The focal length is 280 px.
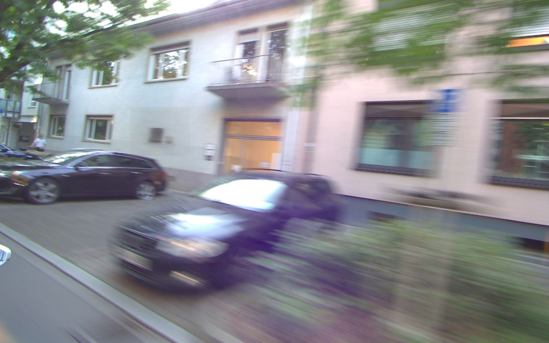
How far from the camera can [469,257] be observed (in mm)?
3444

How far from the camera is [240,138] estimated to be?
11.2 m

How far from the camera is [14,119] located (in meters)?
22.6

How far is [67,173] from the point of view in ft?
24.2

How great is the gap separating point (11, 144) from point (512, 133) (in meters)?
32.9

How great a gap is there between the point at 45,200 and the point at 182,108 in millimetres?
6654

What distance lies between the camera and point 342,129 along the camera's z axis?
8.58 meters

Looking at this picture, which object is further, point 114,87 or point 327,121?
point 114,87

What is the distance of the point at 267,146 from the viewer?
1455 cm

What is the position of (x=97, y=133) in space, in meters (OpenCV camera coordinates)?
(-11.81, -2.90, 18.70)

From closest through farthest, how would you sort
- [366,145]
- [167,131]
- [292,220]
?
[292,220] < [366,145] < [167,131]

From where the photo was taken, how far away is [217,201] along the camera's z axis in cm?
432

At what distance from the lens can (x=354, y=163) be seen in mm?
8440

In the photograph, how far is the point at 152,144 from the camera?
16077 mm

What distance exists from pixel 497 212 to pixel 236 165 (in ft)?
30.0

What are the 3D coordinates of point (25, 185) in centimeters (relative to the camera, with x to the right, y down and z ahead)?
(-588, 13, 664)

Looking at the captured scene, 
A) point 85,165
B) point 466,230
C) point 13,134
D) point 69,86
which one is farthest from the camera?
point 13,134

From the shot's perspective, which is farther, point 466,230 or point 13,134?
point 13,134

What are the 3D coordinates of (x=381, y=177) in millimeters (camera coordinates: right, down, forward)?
(2985, -52, 7928)

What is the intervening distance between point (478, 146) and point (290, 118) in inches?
211

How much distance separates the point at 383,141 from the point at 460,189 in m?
2.50

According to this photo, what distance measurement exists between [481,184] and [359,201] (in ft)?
9.63
